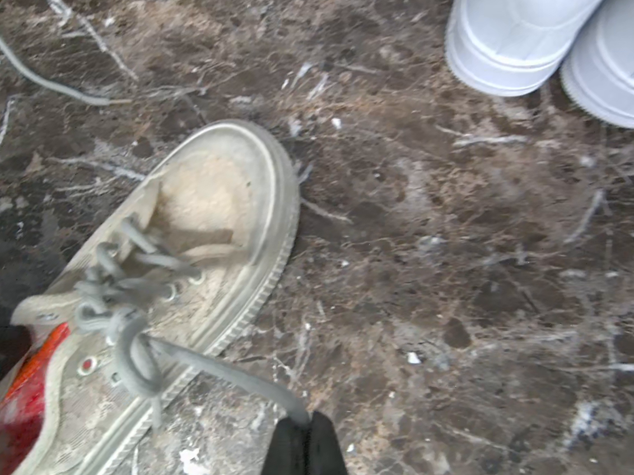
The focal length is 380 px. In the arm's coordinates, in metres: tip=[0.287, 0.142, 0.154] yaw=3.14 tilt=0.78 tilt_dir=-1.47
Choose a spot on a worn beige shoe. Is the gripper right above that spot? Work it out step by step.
Worn beige shoe: at (161, 290)
Where the gripper would land: (325, 384)
Offset right in the picture ≈ -0.082 m
Offset up in the picture ≈ 0.046 m
Picture right, in the arm's axes = (cos(yaw), sin(yaw)) = (cos(3.14), sin(3.14)) = (-1.000, 0.002)
Picture up, in the arm's axes = (-sin(yaw), cos(yaw)) = (-0.002, -1.000)
Move = offset right × picture right + offset up × picture up = -0.082 × (-1.000, 0.002) + 0.046 × (-0.002, -1.000) = (0.082, -0.046) m
New position = tip + move = (0.287, 0.142) + (0.082, -0.046) = (0.369, 0.096) m
Distance to move = √(0.082² + (-0.046)²) = 0.094 m
Lined up (within 0.02 m)? 0.094 ≥ 0.02, so no
